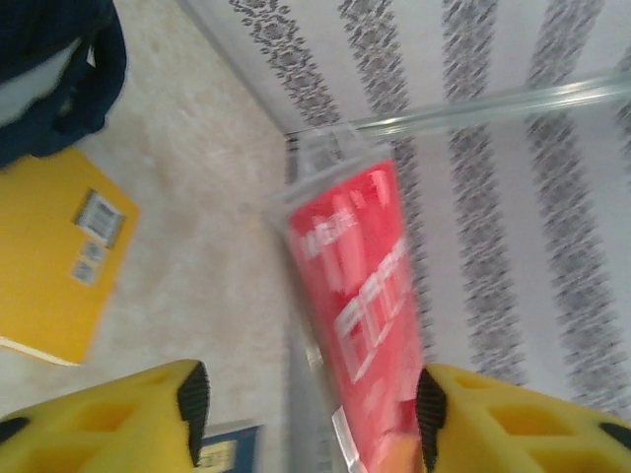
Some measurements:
If the gripper moves right in the camera's view, relative to the yellow book @ (66, 219) is it heading toward it or away from it?

Away from it.

Which direction in the picture, right or left, would the yellow book @ (66, 219) travel if it were pushed directly toward the gripper?

Right.

